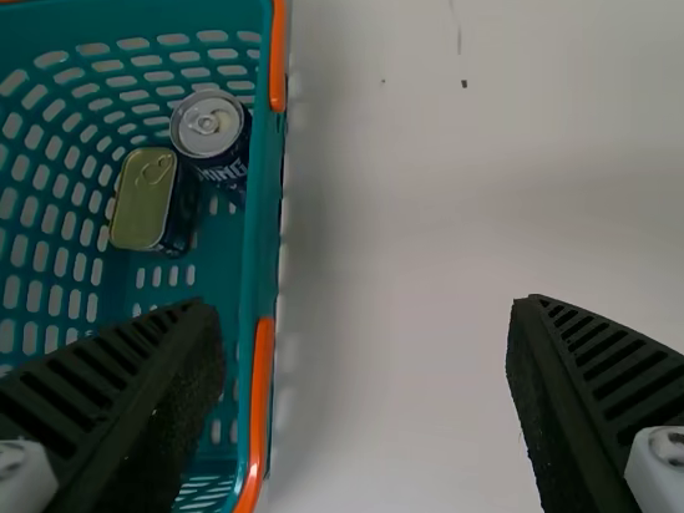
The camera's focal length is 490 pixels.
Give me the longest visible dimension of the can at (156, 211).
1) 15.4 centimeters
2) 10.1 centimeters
2
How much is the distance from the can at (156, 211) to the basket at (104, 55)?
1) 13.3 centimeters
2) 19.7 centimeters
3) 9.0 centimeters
1
